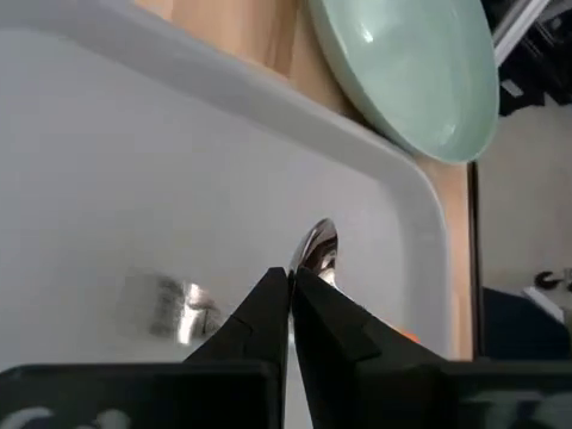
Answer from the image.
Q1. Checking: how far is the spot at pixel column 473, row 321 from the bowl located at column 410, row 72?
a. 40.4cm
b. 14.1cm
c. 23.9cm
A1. c. 23.9cm

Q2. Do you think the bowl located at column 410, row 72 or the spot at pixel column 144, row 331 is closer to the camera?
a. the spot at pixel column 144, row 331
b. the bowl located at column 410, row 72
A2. a. the spot at pixel column 144, row 331

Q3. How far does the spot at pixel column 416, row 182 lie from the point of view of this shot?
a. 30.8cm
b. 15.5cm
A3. a. 30.8cm

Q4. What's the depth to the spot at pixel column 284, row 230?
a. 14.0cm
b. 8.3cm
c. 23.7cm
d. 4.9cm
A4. c. 23.7cm

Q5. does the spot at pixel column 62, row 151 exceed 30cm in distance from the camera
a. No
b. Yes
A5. a. No

